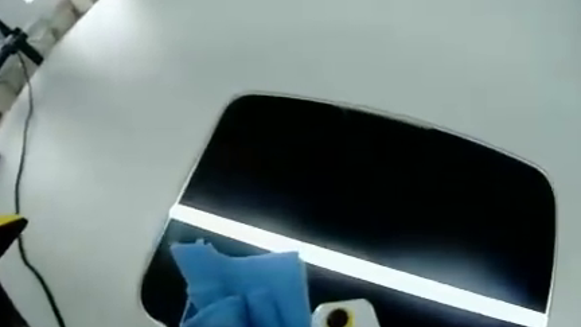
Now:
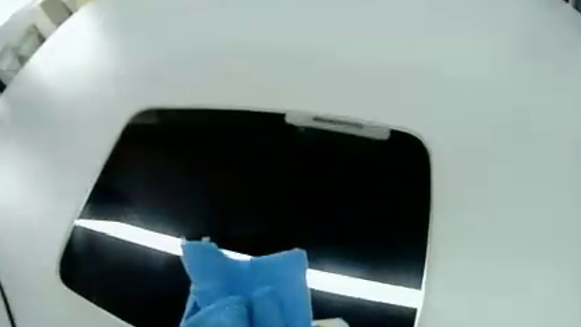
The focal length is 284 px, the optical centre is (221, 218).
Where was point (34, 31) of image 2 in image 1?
[67, 4]
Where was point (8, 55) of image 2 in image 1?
[42, 28]
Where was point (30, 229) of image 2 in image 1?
[91, 232]
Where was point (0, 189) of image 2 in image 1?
[45, 175]
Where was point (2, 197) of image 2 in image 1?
[47, 186]
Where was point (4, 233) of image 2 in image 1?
[54, 232]
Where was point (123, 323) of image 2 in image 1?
out of view
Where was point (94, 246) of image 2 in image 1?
hidden
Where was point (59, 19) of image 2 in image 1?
out of view
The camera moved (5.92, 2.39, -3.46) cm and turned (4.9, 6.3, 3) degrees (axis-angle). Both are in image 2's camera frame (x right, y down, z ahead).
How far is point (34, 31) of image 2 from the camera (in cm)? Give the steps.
Same point in image 1: (67, 4)
Lens distortion: too large to triangulate
Depth ≈ 287.4 cm
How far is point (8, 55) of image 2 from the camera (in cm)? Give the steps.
Same point in image 1: (42, 28)
Lens distortion: too large to triangulate
Depth ≈ 274.6 cm
